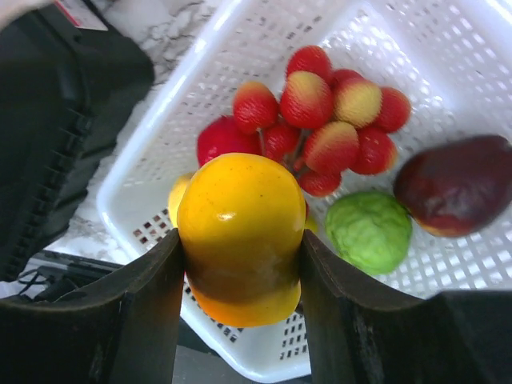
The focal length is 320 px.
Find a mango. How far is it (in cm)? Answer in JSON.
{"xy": [238, 224], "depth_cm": 12.0}
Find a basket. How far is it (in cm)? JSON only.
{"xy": [172, 92], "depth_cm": 23.3}
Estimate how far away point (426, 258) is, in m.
0.250
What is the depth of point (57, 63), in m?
0.240
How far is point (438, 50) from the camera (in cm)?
21.6
